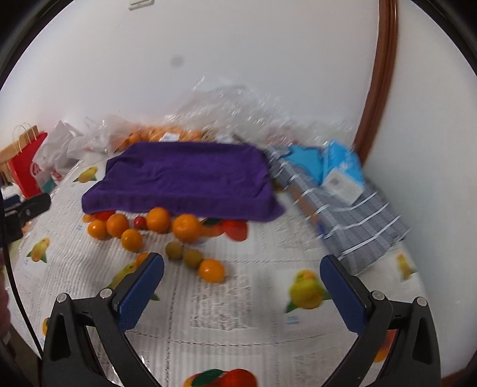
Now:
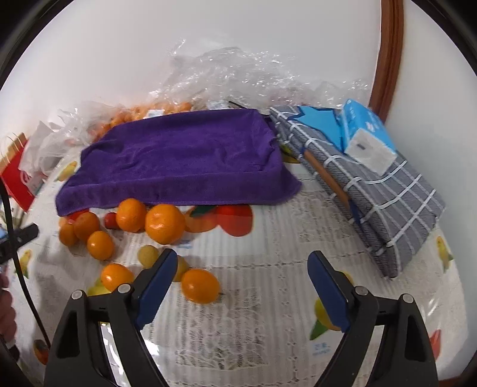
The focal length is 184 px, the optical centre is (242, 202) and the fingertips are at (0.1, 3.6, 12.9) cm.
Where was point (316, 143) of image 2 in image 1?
[299, 177]
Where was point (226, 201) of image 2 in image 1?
[230, 217]
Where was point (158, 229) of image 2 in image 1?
[182, 231]
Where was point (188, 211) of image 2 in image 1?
[202, 221]
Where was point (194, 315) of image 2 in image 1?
[206, 291]
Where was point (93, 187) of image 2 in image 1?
[121, 194]
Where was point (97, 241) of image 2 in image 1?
[129, 236]
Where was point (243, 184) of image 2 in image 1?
[243, 206]
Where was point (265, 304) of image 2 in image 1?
[255, 286]
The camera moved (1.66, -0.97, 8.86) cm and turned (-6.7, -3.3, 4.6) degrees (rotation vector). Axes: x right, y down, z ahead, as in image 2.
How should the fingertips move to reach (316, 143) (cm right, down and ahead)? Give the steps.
Same point in image 1: (299, 177)
Lens distortion: small
Without the rotation = (299, 177) rotated by (6.7, 3.3, -4.6) degrees = (309, 149)
Parallax in x = 309 − 316 = -7 px, too small to triangulate
Depth by eye ≈ 23.0 cm
Right of the camera ≈ 10.3 cm
Down from the camera ≈ -8.3 cm
From the fingertips = (right, down, depth) − fingertips = (10.3, -8.3, 23.0) − (0.1, 3.6, 12.9) = (10.2, -11.9, 10.1) cm
Would the fingertips close on that exact spot? no
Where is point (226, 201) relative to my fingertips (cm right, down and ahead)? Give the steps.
Same point in image 1: (230, 217)
Lens distortion: small
Without the rotation = (230, 217) rotated by (6.7, 3.3, -4.6) degrees = (241, 196)
Parallax in x = 241 − 226 = 15 px
Pixels from centre = 241 − 242 = -1 px
Depth = (focal length × move right − pixels from centre × move ahead) ÷ parallax = (184 × 1.66 − (-1) × 8.86) ÷ 15 = (305.44 − (-8.86)) ÷ 15 = 314.3 ÷ 15 = 21.0 cm
Right of the camera = (x − centre x) × depth ÷ focal length = (226 − 242) × 21.0 ÷ 184 = -1.8 cm
Down from the camera = (y − centre y) × depth ÷ focal length = (201 − 202) × 21.0 ÷ 184 = -0.1 cm
From the fingertips = (right, down, depth) − fingertips = (-1.8, -0.1, 21.0) − (0.1, 3.6, 12.9) = (-1.9, -3.7, 8.1) cm
Would the fingertips close on that exact spot? no
